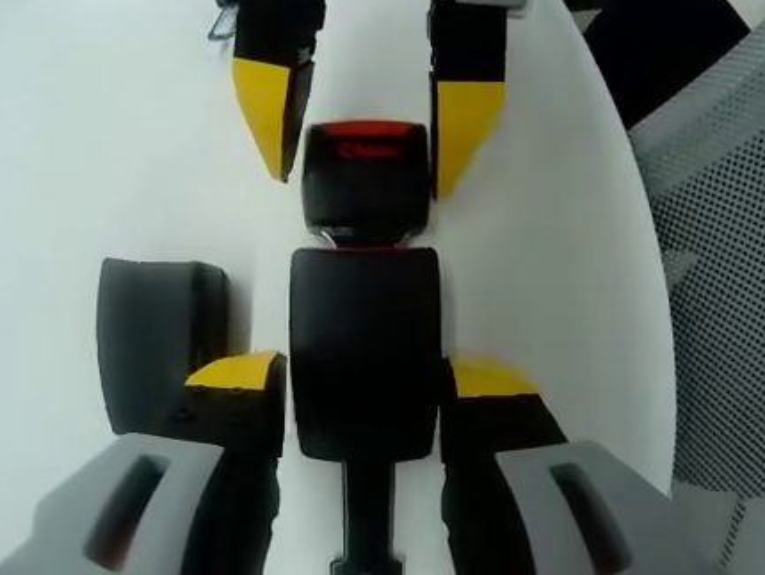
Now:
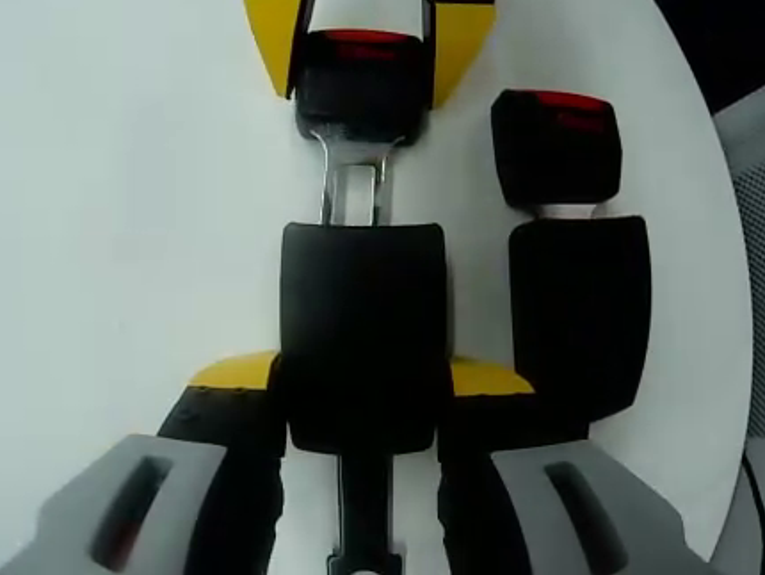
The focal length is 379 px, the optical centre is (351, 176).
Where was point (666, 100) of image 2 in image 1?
[550, 128]
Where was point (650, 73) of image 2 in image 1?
[533, 101]
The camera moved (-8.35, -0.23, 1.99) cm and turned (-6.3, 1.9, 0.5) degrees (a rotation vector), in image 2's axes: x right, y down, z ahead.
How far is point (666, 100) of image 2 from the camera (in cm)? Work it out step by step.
Same point in image 1: (550, 128)
Lens distortion: too large to triangulate
Estimated depth ≈ 16.1 cm
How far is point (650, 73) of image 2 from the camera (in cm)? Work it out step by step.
Same point in image 1: (533, 101)
Lens distortion: too large to triangulate
Estimated depth ≈ 16.8 cm
